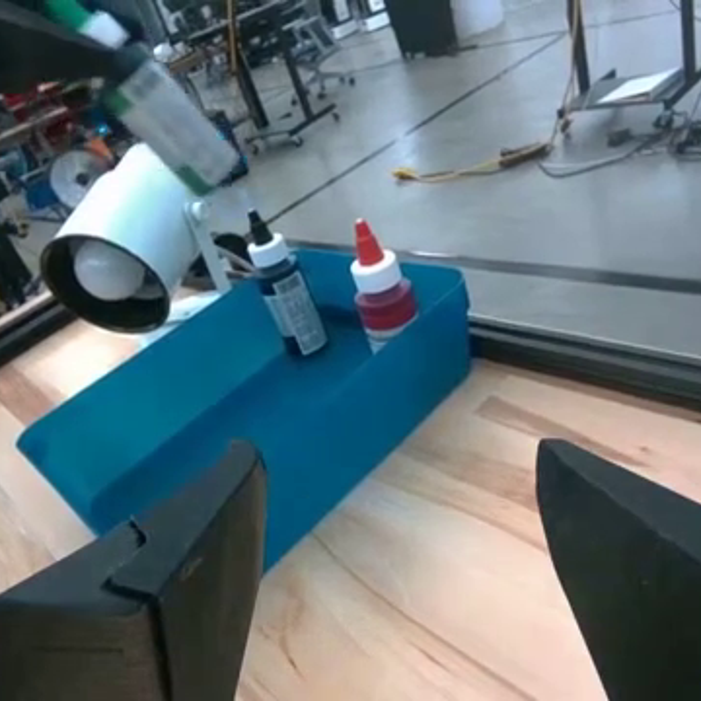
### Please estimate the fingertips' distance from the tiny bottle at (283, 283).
about 369 mm

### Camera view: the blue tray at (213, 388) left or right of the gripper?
left

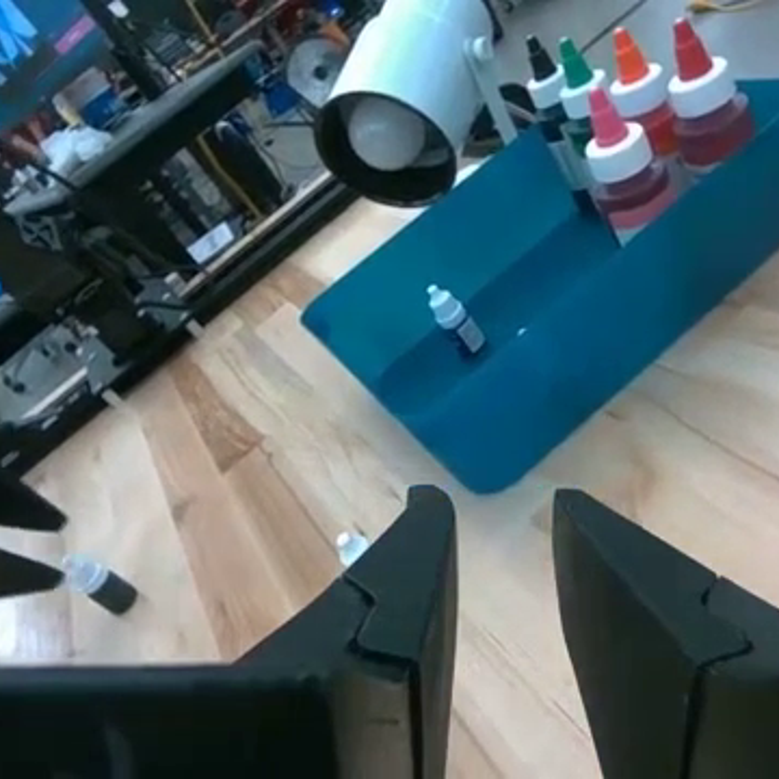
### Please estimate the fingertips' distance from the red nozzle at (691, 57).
about 286 mm

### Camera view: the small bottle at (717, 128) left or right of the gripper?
right

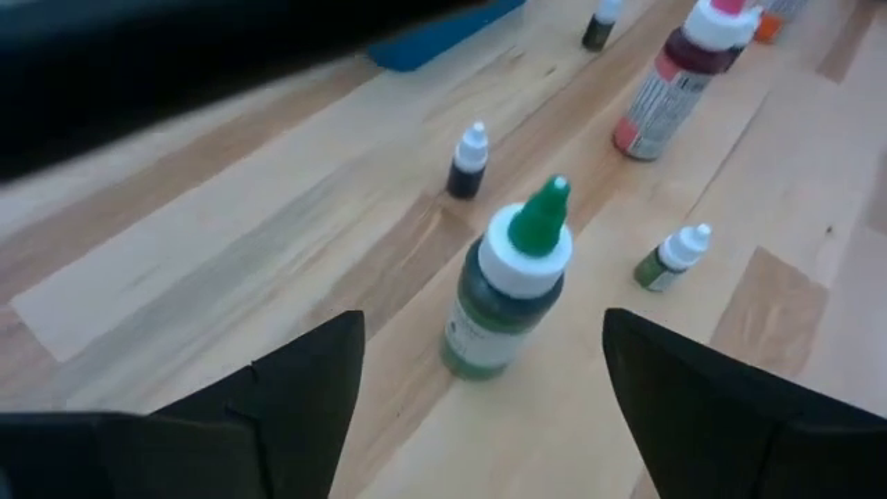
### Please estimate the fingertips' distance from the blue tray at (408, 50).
about 258 mm

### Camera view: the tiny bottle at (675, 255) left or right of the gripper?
right

